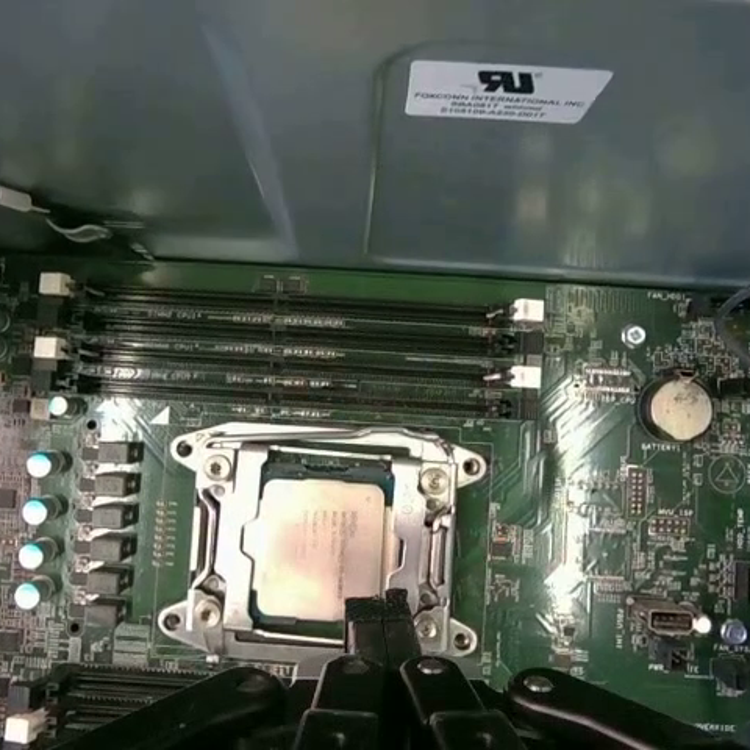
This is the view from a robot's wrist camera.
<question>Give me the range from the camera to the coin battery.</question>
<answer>19.8cm.</answer>
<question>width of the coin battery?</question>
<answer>2.3cm.</answer>
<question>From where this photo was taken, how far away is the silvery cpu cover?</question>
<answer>19.7cm.</answer>
